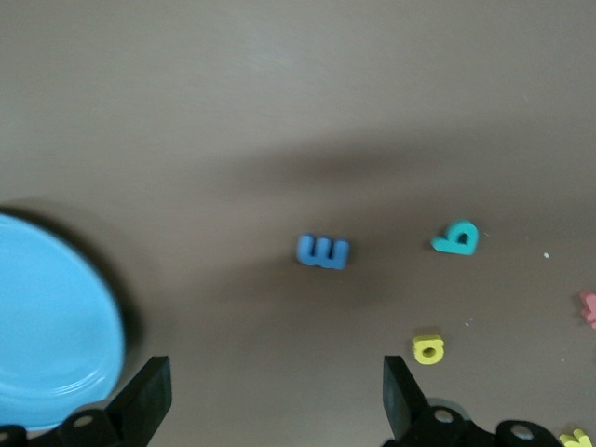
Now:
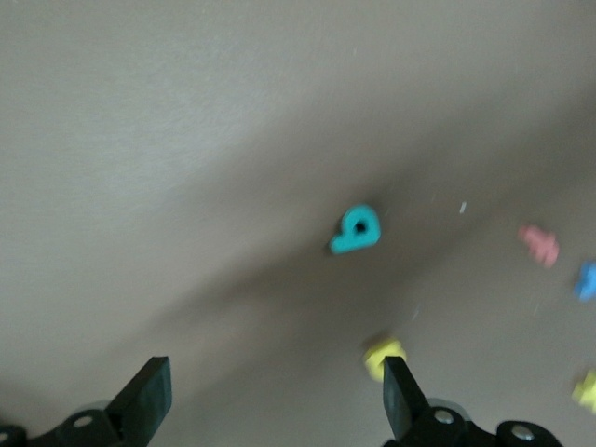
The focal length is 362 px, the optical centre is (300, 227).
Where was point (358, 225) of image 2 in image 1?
[461, 236]
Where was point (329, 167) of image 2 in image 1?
[460, 180]
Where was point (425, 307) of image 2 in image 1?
[477, 321]
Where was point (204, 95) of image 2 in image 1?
[392, 83]
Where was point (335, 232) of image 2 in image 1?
[439, 233]
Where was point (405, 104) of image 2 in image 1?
[544, 155]
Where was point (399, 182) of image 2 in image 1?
[507, 214]
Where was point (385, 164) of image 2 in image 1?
[504, 196]
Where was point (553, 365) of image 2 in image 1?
[553, 409]
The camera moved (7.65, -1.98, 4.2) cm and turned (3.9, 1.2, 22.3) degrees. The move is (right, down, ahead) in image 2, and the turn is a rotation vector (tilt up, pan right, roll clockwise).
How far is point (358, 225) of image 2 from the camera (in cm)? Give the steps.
In image 1: (461, 236)
Lens distortion: small
Corrected for the turn = (461, 236) rotated by (-3.9, -1.2, -22.3) degrees = (448, 200)
Parallax in x = 448 - 358 = 90 px
Pixels from centre = 448 - 300 = 148 px
Depth = (focal length · move right - pixels from centre · move ahead) / parallax = (362 · 7.65 - 148 · 4.2) / 90 = (2769.3 - 621.6) / 90 = 2147.7 / 90 = 23.9 cm
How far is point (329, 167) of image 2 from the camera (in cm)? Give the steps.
In image 1: (460, 180)
Lens distortion: small
Corrected for the turn = (460, 180) rotated by (-3.9, -1.2, -22.3) degrees = (425, 150)
Parallax in x = 425 - 329 = 96 px
Pixels from centre = 425 - 300 = 125 px
Depth = (focal length · move right - pixels from centre · move ahead) / parallax = (362 · 7.65 - 125 · 4.2) / 96 = (2769.3 - 525) / 96 = 2244.3 / 96 = 23.4 cm
